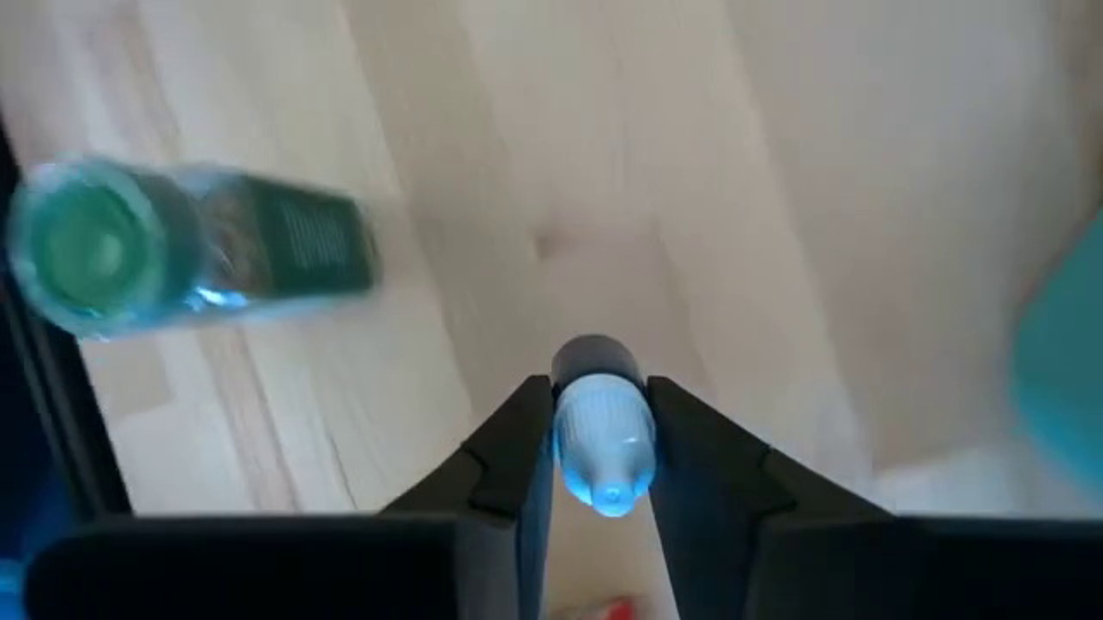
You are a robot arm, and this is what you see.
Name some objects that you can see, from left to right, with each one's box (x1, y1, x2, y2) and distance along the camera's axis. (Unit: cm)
1. black tray: [0, 133, 131, 520], 27.3 cm
2. green spice jar: [9, 158, 376, 338], 13.4 cm
3. teal round object: [1012, 217, 1103, 487], 16.1 cm

